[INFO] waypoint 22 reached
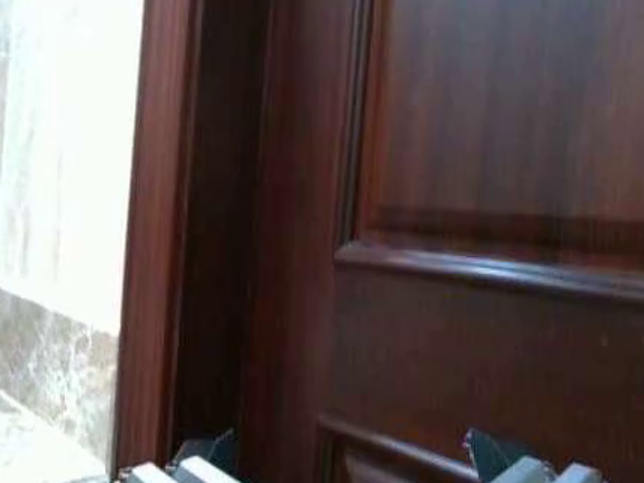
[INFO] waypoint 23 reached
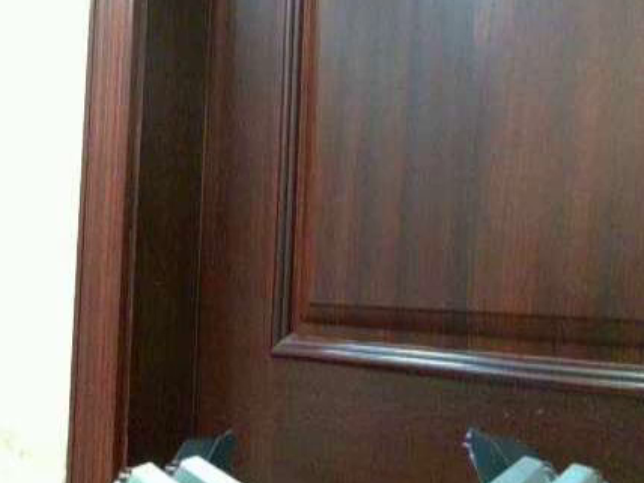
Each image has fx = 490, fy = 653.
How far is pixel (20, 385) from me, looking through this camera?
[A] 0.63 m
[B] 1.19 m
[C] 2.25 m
A
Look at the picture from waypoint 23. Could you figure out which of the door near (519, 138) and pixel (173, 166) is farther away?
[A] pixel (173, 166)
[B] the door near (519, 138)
A
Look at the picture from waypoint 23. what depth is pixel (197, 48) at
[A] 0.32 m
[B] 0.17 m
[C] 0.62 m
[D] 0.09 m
C
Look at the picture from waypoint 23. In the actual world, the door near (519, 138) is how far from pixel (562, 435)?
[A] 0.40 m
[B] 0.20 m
B
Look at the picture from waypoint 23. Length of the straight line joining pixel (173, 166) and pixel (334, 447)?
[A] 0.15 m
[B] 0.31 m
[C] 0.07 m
B
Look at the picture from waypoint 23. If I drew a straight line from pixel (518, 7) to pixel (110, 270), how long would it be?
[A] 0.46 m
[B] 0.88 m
A
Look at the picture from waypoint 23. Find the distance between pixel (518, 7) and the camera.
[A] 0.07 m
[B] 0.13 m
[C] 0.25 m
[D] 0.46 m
D
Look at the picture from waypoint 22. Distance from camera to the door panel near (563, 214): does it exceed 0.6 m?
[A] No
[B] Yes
A
